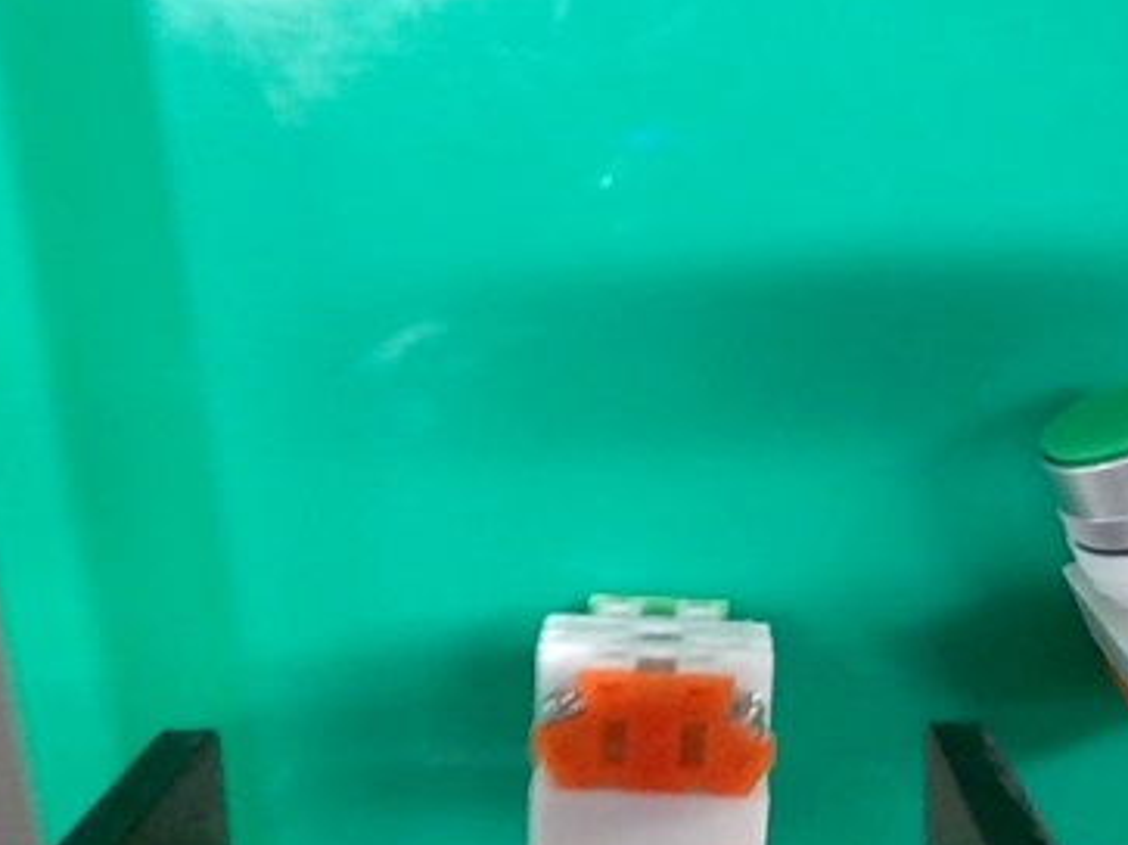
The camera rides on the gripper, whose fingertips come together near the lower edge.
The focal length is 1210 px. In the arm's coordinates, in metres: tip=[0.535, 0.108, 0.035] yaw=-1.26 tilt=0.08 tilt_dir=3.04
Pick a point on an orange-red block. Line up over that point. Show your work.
Orange-red block: pixel (647, 775)
Going straight down, the gripper lands at: (591, 742)
Gap right in the image ≈ 0.008 m
Gap up in the image ≈ -0.006 m
Image right, in the arm's axes = (cos(yaw), sin(yaw)) = (cos(-1.26), sin(-1.26)) = (0.306, -0.952)
Image up, in the arm's axes = (-sin(yaw), cos(yaw)) = (0.952, 0.306)
Move = gap right · image right + gap up · image up = 0.008 · (0.306, -0.952) + (-0.006) · (0.952, 0.306) = (-0.003, -0.009) m
Goal = tip + move = (0.535, 0.108) + (-0.003, -0.009) = (0.532, 0.099) m
Length of the move = √((-0.003)² + (-0.009)²) = 0.009 m
Lined up to begin with (within 0.02 m)? 0.009 < 0.02, so yes
